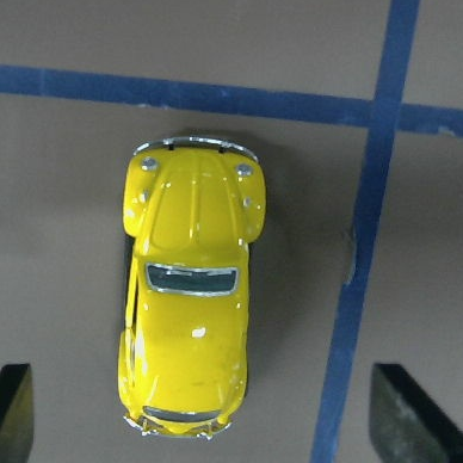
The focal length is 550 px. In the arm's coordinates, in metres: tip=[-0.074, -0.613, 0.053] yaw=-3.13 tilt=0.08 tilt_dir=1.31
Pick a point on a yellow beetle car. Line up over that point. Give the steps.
Yellow beetle car: pixel (195, 189)
Spot straight below the gripper: (195, 350)
Error right in the picture ≈ 0.002 m
Error up in the picture ≈ 0.050 m
Picture right, in the arm's axes = (cos(yaw), sin(yaw)) = (cos(-3.13), sin(-3.13)) = (-1.000, -0.012)
Picture up, in the arm's axes = (-sin(yaw), cos(yaw)) = (0.012, -1.000)
Move = error right × picture right + error up × picture up = 0.002 × (-1.000, -0.012) + 0.050 × (0.012, -1.000) = (-0.001, -0.050) m
New position = tip + move = (-0.074, -0.613) + (-0.001, -0.050) = (-0.075, -0.663) m
Length of the move = √((-0.001)² + (-0.050)²) = 0.050 m
Already lined up (within 0.02 m)? 0.050 ≥ 0.02, so no
